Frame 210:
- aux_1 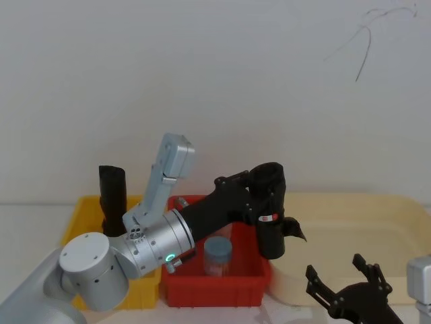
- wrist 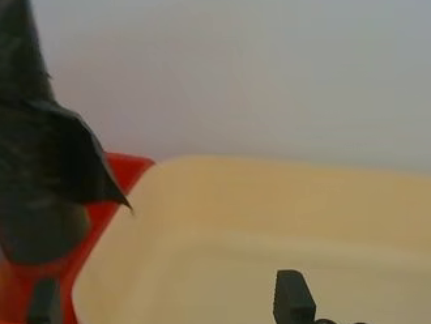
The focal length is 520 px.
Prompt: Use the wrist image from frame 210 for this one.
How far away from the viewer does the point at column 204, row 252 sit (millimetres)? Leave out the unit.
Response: 434

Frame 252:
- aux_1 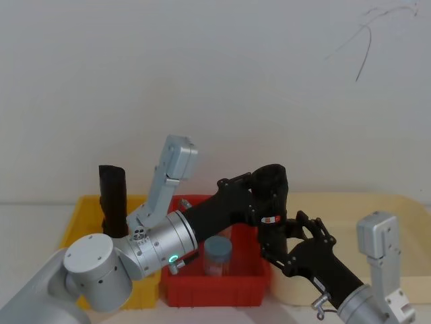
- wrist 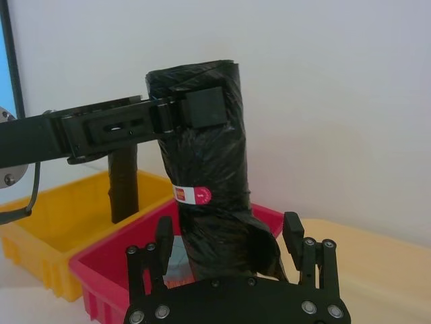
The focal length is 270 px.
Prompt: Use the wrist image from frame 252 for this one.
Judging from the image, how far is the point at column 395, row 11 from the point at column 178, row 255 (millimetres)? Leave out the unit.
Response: 393

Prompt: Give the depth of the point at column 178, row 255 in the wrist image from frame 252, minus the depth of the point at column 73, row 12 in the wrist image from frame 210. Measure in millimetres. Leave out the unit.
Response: -203

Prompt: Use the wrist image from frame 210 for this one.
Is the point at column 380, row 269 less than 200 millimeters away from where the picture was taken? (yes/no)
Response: no

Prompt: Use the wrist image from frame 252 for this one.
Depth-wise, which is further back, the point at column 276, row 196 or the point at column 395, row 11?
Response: point at column 276, row 196

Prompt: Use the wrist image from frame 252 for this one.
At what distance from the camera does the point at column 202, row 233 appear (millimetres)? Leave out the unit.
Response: 162

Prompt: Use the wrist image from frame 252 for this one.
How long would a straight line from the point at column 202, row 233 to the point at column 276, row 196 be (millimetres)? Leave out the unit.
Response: 320

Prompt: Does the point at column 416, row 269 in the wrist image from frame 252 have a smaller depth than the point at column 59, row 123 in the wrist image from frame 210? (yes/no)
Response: no

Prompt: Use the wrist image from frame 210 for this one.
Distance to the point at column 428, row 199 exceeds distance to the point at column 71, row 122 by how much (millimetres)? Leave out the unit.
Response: 201

